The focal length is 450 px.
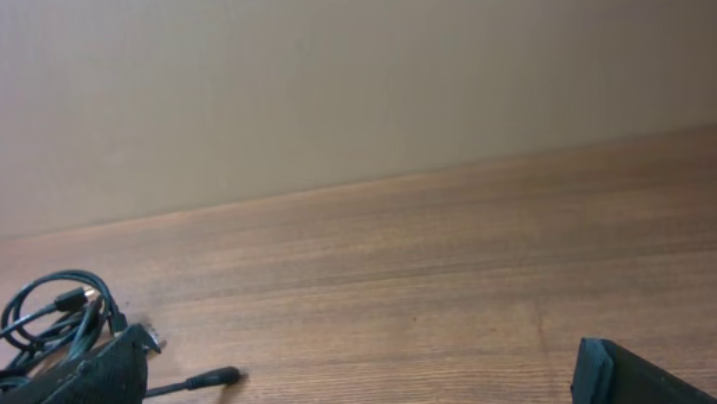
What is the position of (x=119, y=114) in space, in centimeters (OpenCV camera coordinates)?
(-33.6, -12.2, 63.5)

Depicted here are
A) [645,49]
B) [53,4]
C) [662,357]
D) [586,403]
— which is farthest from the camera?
[53,4]

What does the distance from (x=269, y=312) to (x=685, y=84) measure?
55.6 centimetres

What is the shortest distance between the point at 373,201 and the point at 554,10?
312mm

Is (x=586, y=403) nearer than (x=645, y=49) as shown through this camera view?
Yes

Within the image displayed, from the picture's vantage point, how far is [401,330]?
362 millimetres

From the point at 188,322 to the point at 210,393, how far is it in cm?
10.7

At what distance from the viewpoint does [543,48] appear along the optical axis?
1.764 feet

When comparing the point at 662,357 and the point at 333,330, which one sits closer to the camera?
the point at 662,357

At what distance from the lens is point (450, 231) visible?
18.61 inches

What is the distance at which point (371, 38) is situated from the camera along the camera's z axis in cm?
55.3

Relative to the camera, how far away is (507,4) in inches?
20.45

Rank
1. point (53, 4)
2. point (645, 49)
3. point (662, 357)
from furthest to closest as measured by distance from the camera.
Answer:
point (53, 4), point (645, 49), point (662, 357)

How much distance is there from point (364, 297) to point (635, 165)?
0.350 meters

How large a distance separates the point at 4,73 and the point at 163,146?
232mm

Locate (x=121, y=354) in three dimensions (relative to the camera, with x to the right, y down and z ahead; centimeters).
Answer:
(-4.5, 2.9, 8.7)

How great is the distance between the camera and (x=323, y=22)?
55.1cm

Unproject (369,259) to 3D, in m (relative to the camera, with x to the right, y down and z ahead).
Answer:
(0.012, 0.059, 0.462)

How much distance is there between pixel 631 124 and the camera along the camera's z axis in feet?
1.865

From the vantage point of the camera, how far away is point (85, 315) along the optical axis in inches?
15.94

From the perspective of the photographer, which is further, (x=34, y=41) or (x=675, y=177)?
(x=34, y=41)

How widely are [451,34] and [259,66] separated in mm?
246

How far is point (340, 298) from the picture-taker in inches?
16.39
